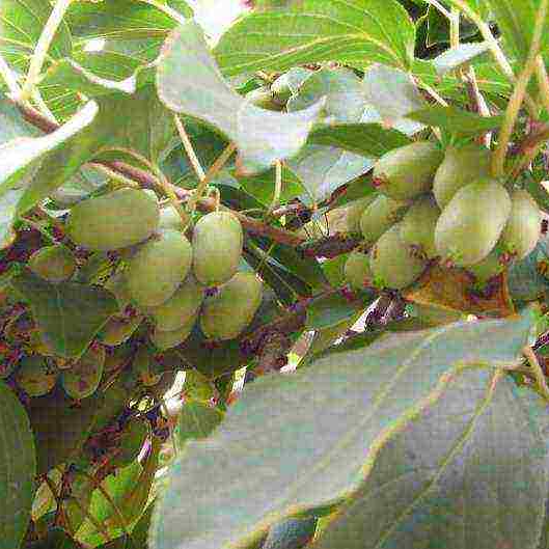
the green leaf at (226,105) ↔ the cluster of fruit at (438,218) distance: 3.0 inches.
the green fruit at (113,220) camera depth: 13.9 inches.
nearer of the green leaf at (226,105) and the dark green leaf at (65,311): The green leaf.
the cluster of fruit at (438,218) distance to camera: 13.5 inches.
the spot at pixel (322,197)–the spot at pixel (470,448) distance: 4.9 inches.
straight-line distance the dark green leaf at (65,311) to the green fruit at (113,220): 1.5 inches.
which farther the spot at pixel (252,469) vs the spot at pixel (322,197): The spot at pixel (322,197).
